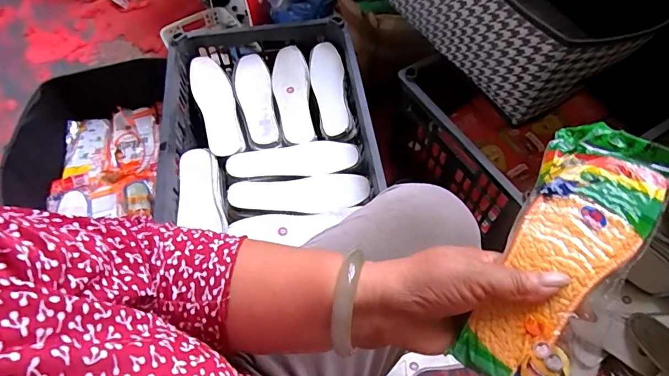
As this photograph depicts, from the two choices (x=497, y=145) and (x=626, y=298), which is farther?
(x=497, y=145)

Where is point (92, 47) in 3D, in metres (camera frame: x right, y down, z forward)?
(-0.699, -0.406, 1.224)

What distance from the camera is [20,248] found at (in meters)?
0.207

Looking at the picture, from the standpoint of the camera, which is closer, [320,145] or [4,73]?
[320,145]

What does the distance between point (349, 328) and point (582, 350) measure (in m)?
0.643

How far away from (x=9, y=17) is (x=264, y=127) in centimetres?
118.5

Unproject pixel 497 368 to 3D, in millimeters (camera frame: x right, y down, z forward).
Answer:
(105, 116, 274)

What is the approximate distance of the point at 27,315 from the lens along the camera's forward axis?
183mm

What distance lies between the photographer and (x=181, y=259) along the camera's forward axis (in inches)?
12.07

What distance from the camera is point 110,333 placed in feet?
0.729

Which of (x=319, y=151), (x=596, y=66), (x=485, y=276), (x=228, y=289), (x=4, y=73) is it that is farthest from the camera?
(x=4, y=73)

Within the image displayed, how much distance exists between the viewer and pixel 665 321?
720 millimetres

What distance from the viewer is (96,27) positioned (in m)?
1.255

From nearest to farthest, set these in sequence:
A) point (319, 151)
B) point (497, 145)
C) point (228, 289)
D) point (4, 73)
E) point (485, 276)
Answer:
1. point (485, 276)
2. point (228, 289)
3. point (319, 151)
4. point (497, 145)
5. point (4, 73)

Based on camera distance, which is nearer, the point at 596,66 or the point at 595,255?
the point at 595,255

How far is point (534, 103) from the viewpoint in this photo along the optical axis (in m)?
0.670

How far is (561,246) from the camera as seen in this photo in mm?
281

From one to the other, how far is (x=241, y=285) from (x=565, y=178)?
9.53 inches

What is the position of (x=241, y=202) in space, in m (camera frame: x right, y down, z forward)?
(-0.150, 0.023, 0.686)

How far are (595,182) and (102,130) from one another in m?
1.006

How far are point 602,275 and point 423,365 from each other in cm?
51.2

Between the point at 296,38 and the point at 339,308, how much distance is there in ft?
2.284

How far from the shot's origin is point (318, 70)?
0.842m
